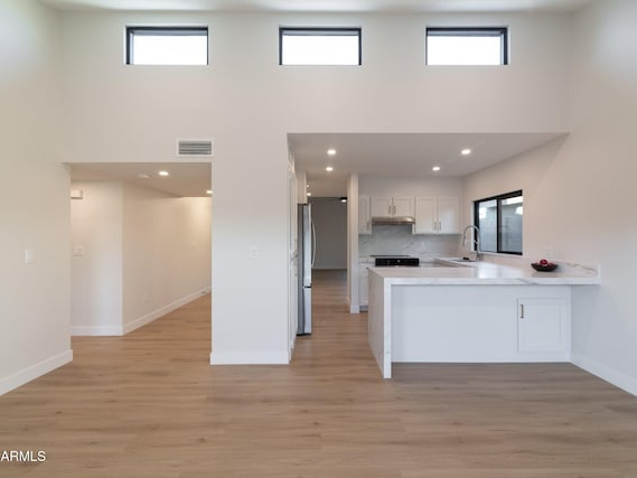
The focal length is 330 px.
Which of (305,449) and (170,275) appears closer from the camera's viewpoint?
(305,449)

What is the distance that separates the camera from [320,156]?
4461 mm

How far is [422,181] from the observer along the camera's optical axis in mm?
6077

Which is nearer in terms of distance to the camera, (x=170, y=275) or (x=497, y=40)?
(x=497, y=40)

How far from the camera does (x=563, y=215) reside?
11.5ft

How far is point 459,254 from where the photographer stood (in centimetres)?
617

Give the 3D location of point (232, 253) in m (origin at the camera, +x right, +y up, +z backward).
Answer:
(-0.89, -0.15, -3.41)

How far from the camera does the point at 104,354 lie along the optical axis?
381 centimetres

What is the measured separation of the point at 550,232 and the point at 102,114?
197 inches

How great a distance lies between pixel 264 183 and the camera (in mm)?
3425

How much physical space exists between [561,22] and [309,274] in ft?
12.9

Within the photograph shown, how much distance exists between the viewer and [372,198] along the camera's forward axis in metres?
6.06

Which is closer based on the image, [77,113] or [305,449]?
[305,449]

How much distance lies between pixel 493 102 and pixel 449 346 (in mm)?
2563

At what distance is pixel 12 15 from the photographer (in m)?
3.00

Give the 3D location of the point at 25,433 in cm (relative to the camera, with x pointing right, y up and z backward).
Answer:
(-196, -130, -224)

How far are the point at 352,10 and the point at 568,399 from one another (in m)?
4.05

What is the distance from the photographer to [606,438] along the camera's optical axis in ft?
6.92

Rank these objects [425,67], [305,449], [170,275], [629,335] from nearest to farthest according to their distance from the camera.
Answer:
[305,449]
[629,335]
[425,67]
[170,275]

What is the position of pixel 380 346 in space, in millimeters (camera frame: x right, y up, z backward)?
(611, -1067, -3266)

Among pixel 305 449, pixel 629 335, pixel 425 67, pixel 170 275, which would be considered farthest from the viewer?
pixel 170 275

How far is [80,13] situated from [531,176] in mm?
5331

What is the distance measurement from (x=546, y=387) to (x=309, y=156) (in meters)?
3.58
